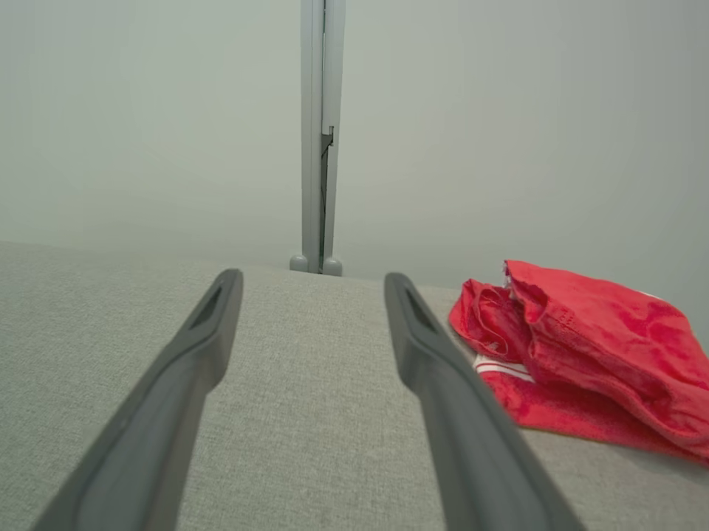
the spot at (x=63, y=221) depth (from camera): 779mm
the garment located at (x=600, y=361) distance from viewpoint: 246mm
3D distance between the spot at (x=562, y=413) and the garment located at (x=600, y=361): 49mm
